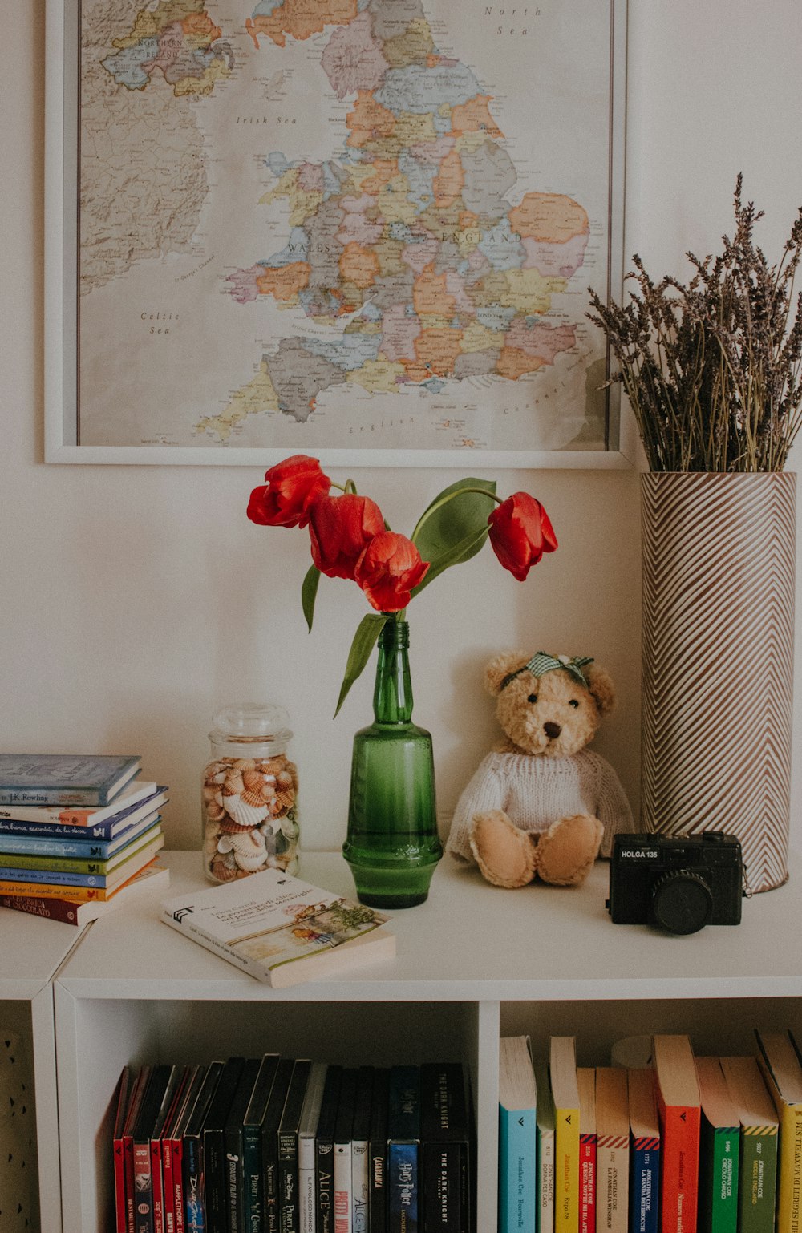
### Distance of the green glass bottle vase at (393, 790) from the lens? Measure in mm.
1297 millimetres

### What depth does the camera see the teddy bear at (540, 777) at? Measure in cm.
139.9 centimetres

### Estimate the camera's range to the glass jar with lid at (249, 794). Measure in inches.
52.1 inches

